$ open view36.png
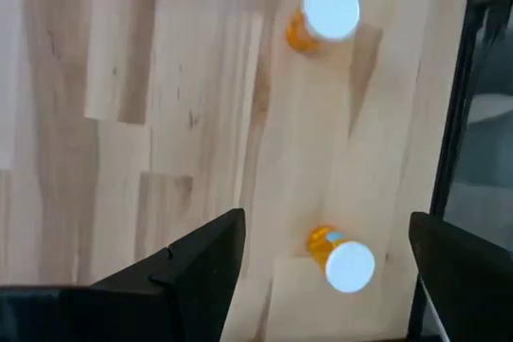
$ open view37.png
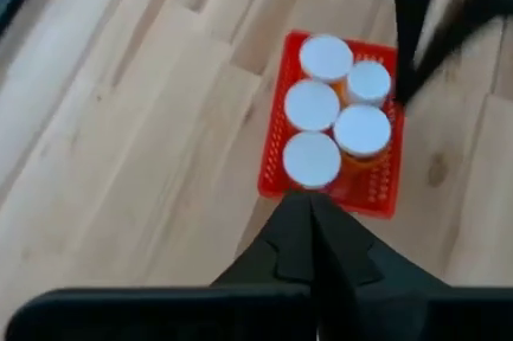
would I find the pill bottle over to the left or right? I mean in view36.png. right
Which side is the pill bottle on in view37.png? right
